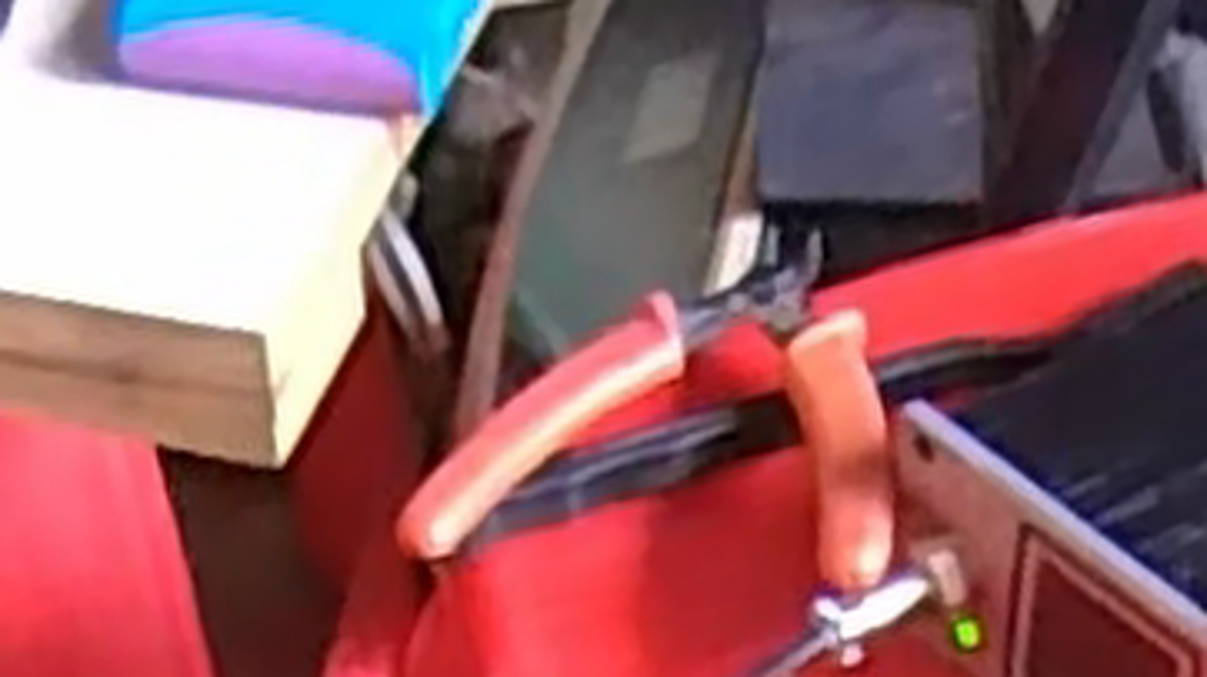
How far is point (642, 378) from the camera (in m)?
0.484
